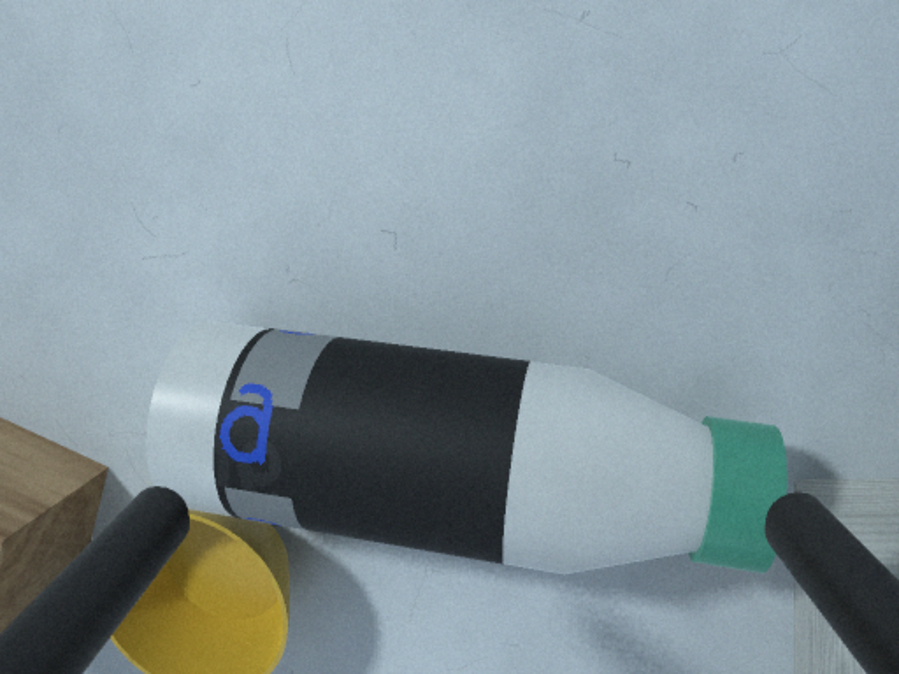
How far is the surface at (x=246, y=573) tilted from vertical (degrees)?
90°
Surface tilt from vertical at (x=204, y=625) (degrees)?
24°
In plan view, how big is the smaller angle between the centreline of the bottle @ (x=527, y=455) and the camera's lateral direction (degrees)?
4°
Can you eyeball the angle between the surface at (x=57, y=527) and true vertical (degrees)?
0°
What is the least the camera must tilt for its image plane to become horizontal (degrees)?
20°
